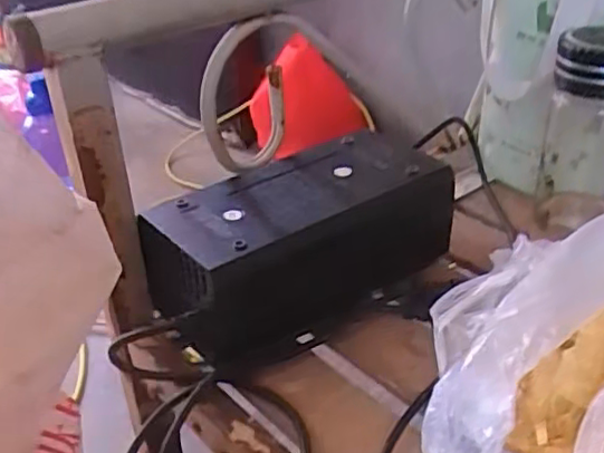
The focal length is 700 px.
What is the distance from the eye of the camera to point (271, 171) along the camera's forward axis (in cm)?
52.0

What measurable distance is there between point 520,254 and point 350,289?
0.142 meters

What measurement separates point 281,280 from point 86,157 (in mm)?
150

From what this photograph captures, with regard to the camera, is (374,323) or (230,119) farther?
(230,119)

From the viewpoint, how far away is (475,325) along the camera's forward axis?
16.68 inches

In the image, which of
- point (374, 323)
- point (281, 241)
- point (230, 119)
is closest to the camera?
point (281, 241)

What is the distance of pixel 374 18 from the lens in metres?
0.579

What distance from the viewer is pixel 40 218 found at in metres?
0.313

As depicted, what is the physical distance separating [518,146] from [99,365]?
2.301ft

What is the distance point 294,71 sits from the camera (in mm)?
1133

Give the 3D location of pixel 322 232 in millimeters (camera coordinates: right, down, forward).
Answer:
(13, 4, 466)

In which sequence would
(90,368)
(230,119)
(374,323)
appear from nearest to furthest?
(374,323)
(90,368)
(230,119)

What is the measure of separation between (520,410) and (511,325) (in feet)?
0.160

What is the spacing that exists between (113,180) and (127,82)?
1.962 metres

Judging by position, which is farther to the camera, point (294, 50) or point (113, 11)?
point (294, 50)

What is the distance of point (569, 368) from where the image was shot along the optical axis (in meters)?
0.403

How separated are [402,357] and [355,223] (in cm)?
9.6

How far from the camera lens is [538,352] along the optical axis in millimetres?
388

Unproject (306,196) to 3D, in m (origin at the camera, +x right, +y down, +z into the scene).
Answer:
(0.003, -0.021, 0.494)

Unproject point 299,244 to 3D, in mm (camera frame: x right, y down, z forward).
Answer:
(-1, 12, 454)

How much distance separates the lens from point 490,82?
24.10 inches

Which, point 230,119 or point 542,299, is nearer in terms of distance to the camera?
point 542,299

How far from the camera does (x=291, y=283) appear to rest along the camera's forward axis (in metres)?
0.492
